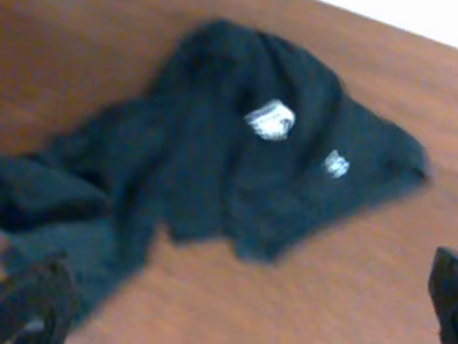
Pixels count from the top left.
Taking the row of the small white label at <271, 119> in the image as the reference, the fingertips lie below it.
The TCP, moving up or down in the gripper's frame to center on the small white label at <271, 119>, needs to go 58 mm down.
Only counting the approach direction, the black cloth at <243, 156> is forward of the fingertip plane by 208 mm.
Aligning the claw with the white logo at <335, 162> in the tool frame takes 68 mm to the right and 88 mm down.
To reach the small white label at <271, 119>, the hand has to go right.
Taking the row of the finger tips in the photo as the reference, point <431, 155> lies above it.
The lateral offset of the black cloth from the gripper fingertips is 10 mm to the left.
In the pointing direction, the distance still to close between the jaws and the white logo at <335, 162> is 205 mm.
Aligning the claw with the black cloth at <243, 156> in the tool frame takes 10 mm to the left and 84 mm down.
